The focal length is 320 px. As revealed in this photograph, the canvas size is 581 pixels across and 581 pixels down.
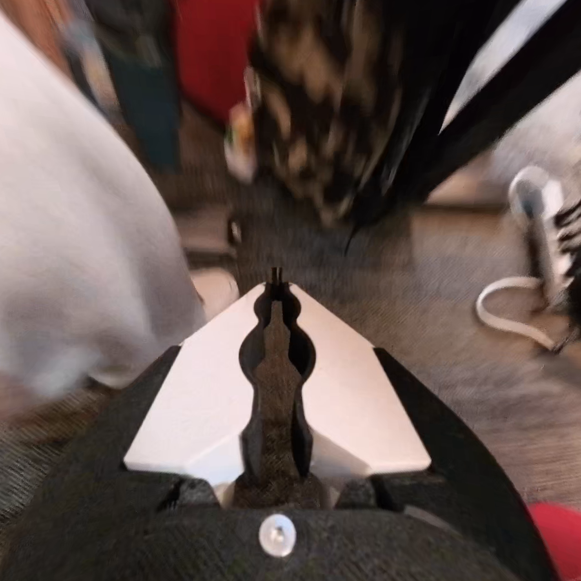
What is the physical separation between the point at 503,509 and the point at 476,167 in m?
0.992

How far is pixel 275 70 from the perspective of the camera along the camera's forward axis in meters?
0.464

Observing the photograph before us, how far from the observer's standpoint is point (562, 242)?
0.820 metres

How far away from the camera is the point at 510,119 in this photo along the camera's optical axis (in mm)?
559

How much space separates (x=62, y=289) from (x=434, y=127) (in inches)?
19.46

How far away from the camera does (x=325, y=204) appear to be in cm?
50.1

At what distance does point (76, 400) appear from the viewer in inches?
19.99

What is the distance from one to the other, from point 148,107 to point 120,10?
0.113 meters

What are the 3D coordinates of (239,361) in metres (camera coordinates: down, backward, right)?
(0.020, -0.087, -0.015)

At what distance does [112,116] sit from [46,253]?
637 mm

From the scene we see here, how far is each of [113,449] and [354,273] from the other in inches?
26.55

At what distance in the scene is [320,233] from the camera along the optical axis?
2.328ft

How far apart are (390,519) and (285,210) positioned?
0.683 metres

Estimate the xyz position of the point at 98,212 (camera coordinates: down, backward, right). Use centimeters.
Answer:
(-4.0, -16.3, -10.0)

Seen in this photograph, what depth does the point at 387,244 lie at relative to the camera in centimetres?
75.2

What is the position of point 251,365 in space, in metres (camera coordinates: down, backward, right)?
(0.024, -0.099, -0.013)

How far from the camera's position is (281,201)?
2.310 ft

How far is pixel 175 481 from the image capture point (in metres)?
0.057
